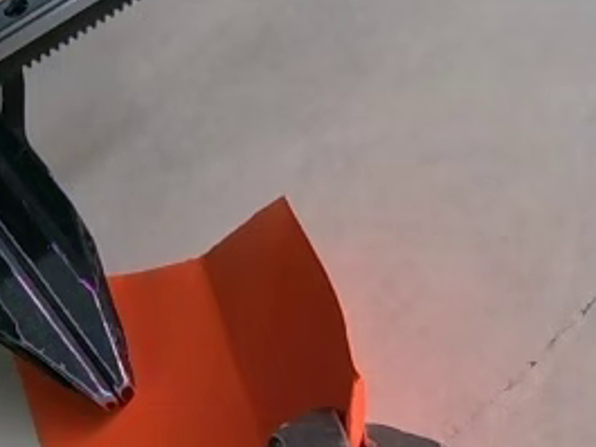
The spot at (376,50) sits twenty centimetres from the camera.
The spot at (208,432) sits fifteen centimetres from the camera.
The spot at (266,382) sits fifteen centimetres from the camera.
